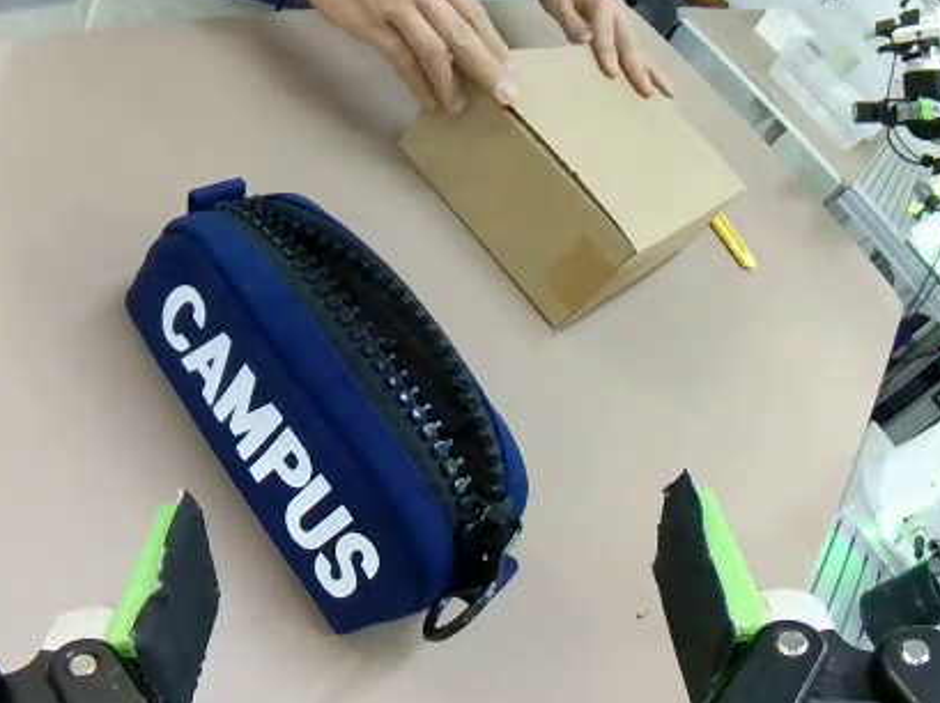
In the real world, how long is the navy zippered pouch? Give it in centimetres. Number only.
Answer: 22.4
